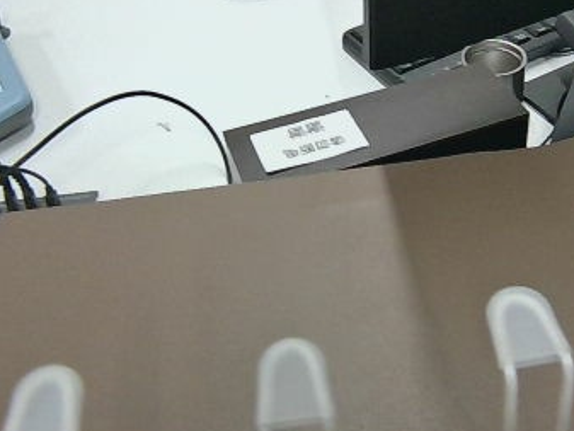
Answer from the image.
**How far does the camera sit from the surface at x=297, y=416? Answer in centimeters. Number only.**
21.5

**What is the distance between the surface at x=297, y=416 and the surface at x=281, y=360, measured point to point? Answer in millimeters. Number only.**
17

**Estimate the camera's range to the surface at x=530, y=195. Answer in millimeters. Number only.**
477

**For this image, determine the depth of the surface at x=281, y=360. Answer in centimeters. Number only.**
22.5

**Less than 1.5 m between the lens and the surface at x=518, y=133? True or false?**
true

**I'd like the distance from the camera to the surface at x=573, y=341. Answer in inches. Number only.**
15.8

